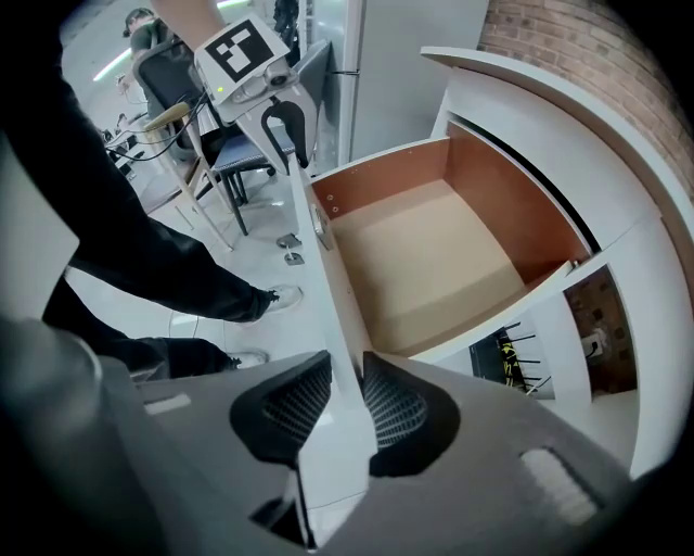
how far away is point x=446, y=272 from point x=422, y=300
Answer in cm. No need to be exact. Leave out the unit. 6
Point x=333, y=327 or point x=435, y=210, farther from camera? point x=435, y=210
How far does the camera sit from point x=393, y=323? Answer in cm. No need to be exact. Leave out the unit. 23
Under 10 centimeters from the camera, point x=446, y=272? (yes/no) No.
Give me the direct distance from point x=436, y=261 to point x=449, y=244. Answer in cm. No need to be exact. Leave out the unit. 4
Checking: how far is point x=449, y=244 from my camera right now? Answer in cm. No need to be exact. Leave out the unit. 25
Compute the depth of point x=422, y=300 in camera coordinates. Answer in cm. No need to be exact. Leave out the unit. 23
